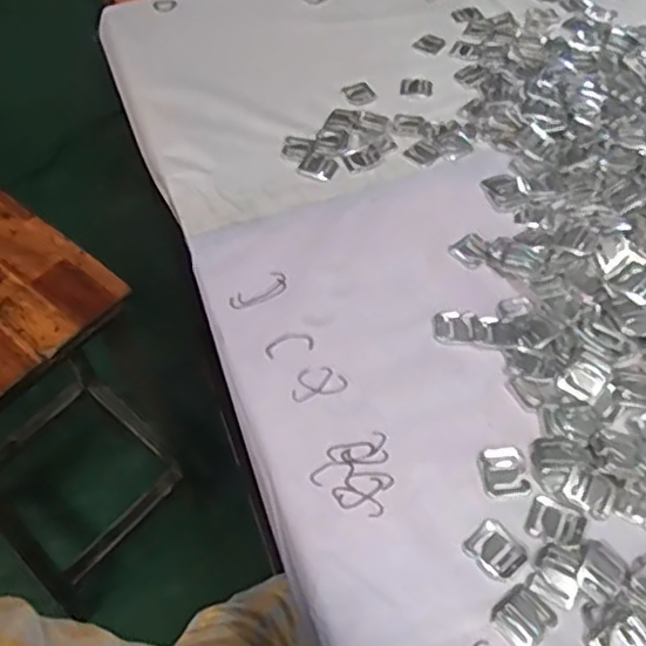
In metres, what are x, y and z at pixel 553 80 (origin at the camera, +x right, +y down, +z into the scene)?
(0.242, -0.258, 0.772)

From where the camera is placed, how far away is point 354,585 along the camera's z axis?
0.49 m

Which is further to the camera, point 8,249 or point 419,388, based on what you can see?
point 8,249

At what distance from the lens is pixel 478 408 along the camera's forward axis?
555mm

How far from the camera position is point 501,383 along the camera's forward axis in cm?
56.8

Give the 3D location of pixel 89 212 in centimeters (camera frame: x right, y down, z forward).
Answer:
(-67.4, -31.9, 200.5)

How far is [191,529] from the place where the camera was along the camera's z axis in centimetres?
126.9

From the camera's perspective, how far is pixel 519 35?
82.8cm

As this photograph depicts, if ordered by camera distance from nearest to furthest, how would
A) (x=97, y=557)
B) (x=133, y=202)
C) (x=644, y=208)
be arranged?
(x=644, y=208)
(x=97, y=557)
(x=133, y=202)

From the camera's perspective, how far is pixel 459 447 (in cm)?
53.7

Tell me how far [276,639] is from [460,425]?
0.42 meters

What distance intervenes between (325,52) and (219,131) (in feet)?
0.61

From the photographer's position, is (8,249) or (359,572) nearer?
(359,572)

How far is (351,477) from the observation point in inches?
20.66

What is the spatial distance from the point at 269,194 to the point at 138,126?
0.19 m

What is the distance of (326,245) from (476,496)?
260 millimetres

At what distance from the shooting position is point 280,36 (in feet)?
2.79

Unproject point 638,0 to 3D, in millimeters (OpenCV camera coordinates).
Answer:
(374, -385, 876)

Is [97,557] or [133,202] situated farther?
[133,202]

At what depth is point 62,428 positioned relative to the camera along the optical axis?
1.36m

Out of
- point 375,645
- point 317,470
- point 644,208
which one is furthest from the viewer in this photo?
point 644,208

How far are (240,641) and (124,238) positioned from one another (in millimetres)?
1533

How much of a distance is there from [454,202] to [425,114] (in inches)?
5.19
